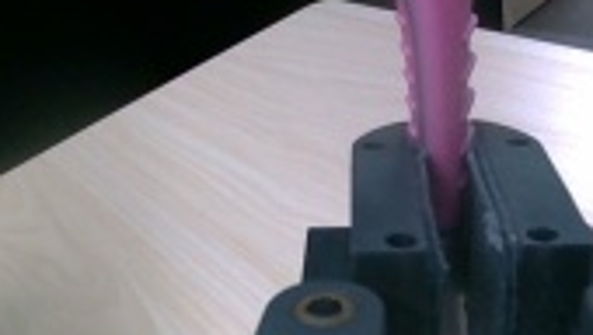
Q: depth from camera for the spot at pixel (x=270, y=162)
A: 52.2 centimetres
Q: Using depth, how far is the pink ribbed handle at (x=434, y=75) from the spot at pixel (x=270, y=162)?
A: 42.9 centimetres
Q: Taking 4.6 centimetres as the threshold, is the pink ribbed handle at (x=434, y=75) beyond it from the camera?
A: Yes
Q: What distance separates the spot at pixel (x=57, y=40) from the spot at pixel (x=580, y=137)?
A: 72.8 centimetres
